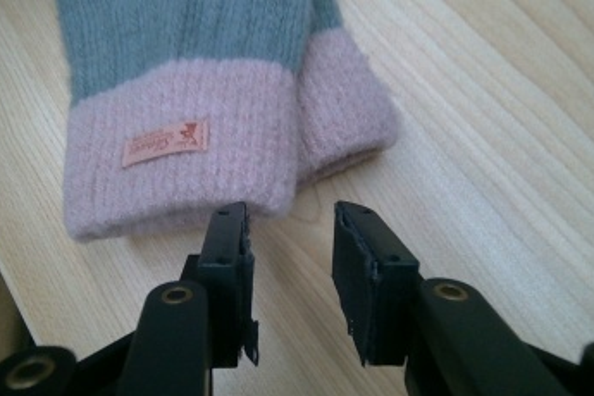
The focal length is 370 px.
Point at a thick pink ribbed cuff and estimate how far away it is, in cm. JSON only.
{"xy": [159, 193], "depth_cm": 11.9}
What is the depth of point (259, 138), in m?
0.119
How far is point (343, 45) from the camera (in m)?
0.141
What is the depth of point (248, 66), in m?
0.126
